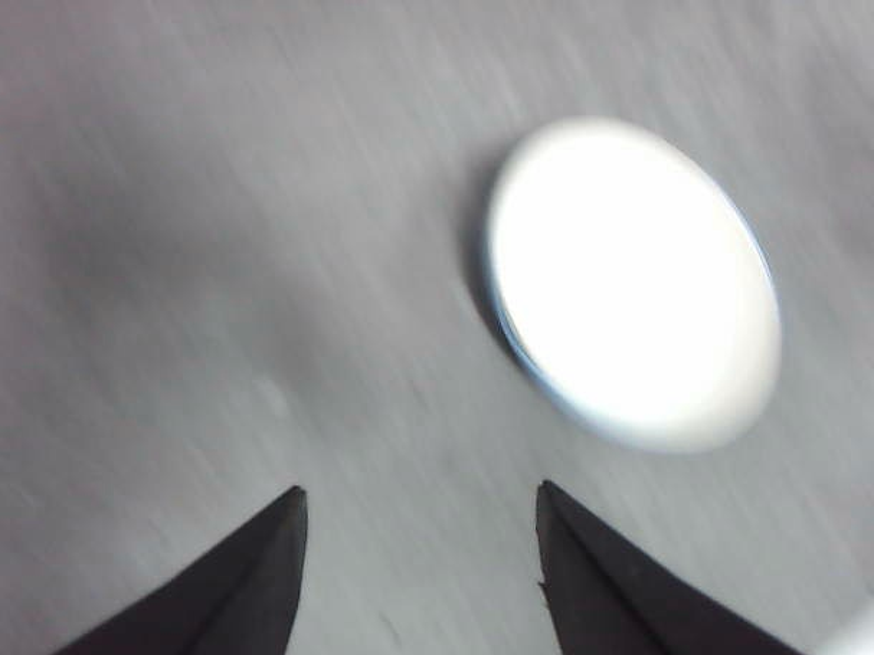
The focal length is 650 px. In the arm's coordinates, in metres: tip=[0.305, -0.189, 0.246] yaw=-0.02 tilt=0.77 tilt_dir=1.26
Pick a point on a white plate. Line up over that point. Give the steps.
White plate: pixel (637, 279)
Going straight down, the gripper lands at: (306, 567)
Gap right in the picture ~ 0.204 m
Gap up in the picture ~ 0.181 m
Picture right, in the arm's axes = (cos(yaw), sin(yaw)) = (cos(-0.02), sin(-0.02)) = (1.000, -0.020)
Picture up, in the arm's axes = (-sin(yaw), cos(yaw)) = (0.020, 1.000)
Move = gap right * picture right + gap up * picture up = 0.204 * (1.000, -0.020) + 0.181 * (0.020, 1.000) = (0.208, 0.177) m
Target = tip + move = (0.305, -0.189) + (0.208, 0.177) = (0.513, -0.012) m
Distance to move = sqrt(0.208**2 + 0.177**2) = 0.273 m
Lined up to begin with (within 0.02 m)? 0.273 >= 0.02, so no
